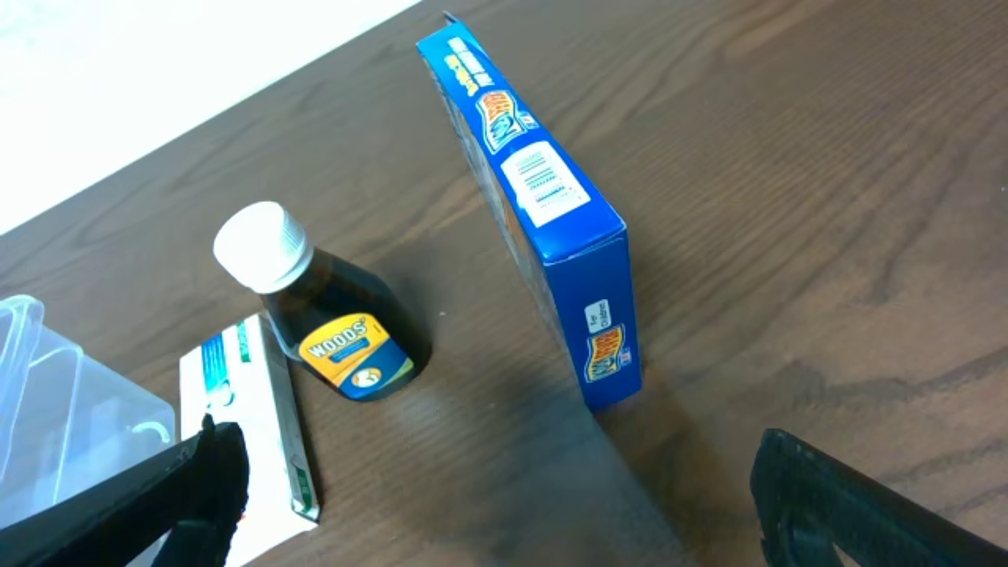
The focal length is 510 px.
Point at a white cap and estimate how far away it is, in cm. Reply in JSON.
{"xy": [263, 249], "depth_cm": 18.4}
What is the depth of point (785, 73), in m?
0.306
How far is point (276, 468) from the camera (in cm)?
22.5
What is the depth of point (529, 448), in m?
0.219
